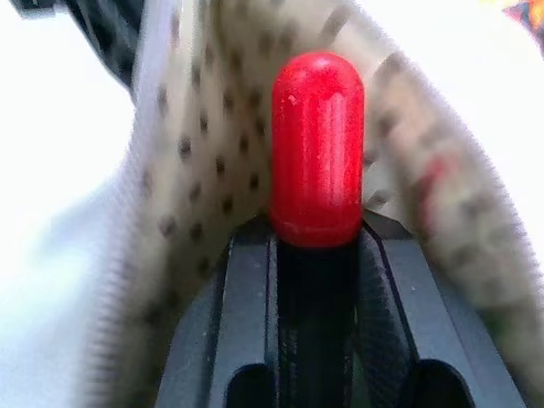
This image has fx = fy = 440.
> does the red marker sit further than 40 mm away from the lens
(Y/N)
Y
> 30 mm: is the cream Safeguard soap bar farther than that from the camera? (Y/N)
I can't tell, because I don't see any cream Safeguard soap bar.
